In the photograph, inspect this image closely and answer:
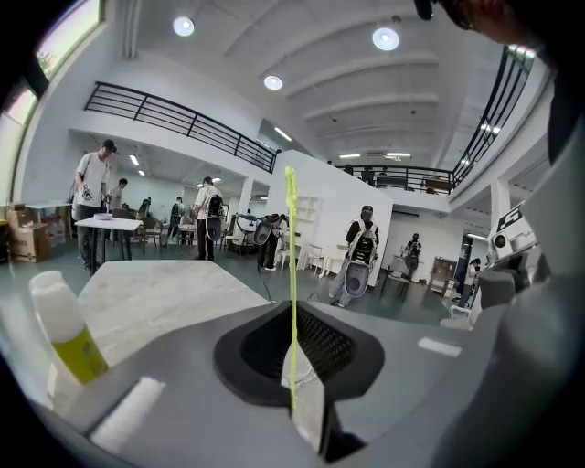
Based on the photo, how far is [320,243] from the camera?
336.3cm

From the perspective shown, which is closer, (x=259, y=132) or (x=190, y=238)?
(x=190, y=238)

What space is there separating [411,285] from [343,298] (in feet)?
10.655

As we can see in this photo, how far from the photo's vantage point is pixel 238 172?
381.6 cm

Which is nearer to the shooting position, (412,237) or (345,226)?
(345,226)

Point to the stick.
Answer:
(291, 273)

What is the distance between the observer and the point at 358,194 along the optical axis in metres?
2.930

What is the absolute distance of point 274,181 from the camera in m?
4.459

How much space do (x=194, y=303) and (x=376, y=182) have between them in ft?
17.859

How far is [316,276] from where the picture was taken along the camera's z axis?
305.2 centimetres

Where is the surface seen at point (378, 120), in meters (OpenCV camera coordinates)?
(3.331, -4.401, 3.909)

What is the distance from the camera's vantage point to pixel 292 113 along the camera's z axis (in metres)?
4.569

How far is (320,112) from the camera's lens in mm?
4332

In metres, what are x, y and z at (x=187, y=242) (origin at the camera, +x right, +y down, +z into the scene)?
(-2.825, 0.236, 3.212)

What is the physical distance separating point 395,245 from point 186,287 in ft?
17.516

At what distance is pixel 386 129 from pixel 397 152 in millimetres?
1457

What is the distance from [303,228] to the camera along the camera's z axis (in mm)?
3682

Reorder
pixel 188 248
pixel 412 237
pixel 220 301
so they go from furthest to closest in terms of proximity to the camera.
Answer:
pixel 412 237, pixel 188 248, pixel 220 301
